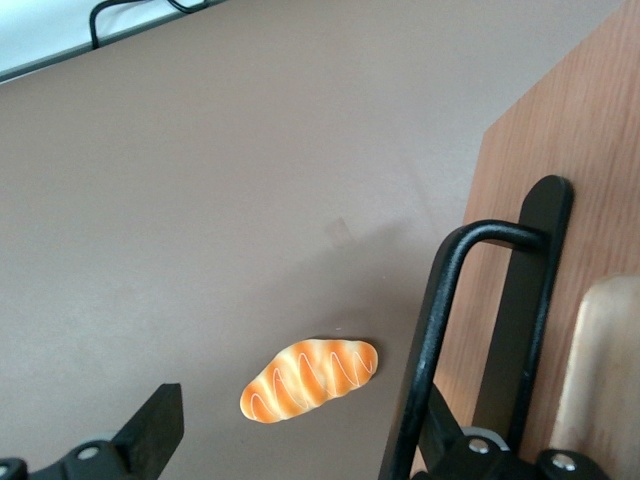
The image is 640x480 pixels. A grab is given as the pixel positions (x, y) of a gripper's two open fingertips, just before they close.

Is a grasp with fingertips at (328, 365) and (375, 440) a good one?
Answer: No

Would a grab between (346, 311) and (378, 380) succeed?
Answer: No

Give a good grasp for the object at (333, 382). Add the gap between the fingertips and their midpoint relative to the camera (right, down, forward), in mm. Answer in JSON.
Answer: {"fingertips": [[290, 332], [325, 412]], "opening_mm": 82, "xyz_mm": [-15, 121, 373]}

